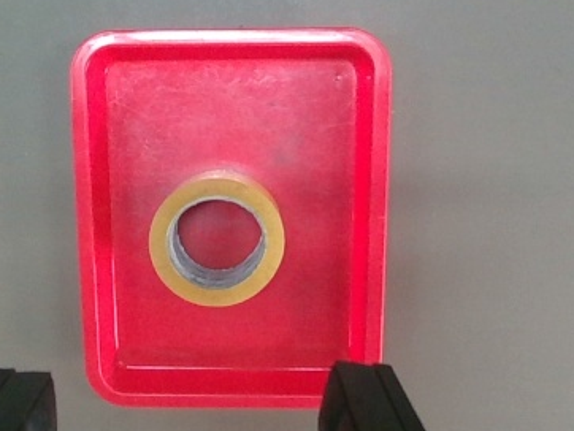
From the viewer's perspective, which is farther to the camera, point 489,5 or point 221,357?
point 221,357

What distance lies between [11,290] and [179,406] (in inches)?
7.46

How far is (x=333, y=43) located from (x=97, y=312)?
309mm

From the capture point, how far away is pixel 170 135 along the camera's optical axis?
1.745 ft

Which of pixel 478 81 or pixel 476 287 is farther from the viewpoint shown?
pixel 476 287

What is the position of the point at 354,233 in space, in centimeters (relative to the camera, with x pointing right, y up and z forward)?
(5.9, -1.6, 55.4)

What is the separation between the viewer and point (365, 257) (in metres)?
0.541

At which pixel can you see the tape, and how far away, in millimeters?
(219,240), 554 millimeters

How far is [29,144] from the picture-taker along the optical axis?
52.8 cm

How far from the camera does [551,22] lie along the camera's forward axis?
527 mm

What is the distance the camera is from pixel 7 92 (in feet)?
1.695

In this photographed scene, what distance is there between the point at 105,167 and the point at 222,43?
15.0cm

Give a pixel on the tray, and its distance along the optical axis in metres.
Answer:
(102, 200), 0.530 metres

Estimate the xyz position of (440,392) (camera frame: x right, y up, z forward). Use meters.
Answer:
(0.142, -0.165, 0.596)

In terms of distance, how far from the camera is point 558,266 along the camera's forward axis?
575 millimetres

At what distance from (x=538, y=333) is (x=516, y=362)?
0.033 metres

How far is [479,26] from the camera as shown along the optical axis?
20.67 inches

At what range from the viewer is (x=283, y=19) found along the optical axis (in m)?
0.516
